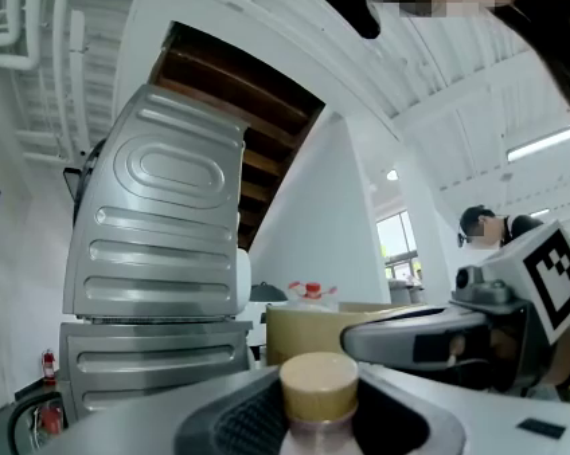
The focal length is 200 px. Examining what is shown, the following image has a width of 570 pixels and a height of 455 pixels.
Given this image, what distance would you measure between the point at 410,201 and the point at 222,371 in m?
2.02

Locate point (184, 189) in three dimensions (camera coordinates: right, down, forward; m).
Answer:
(-0.307, -0.121, 0.623)

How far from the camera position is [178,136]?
0.67m

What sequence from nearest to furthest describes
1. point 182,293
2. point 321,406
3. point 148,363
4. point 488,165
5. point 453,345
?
point 321,406
point 453,345
point 148,363
point 182,293
point 488,165

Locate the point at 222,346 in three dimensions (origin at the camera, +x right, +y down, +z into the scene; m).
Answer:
(-0.185, 0.323, 0.502)

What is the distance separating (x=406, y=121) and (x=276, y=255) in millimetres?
1798

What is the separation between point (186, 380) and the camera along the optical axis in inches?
16.17

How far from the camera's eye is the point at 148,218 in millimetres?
530

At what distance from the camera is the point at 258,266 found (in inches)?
86.80

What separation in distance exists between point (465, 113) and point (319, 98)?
1.60 meters

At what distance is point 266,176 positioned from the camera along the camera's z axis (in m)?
1.83

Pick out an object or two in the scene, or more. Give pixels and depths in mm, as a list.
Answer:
- tall grey ribbed metal casing [155,234]: 526 mm
- round tan cap [319,388]: 65 mm

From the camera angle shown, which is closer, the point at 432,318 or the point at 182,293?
the point at 432,318

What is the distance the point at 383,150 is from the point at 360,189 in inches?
36.88

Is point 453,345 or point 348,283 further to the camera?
point 348,283

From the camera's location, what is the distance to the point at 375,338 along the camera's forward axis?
11.4cm

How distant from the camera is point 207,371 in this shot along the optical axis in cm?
45.0

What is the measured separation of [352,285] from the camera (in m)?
1.16
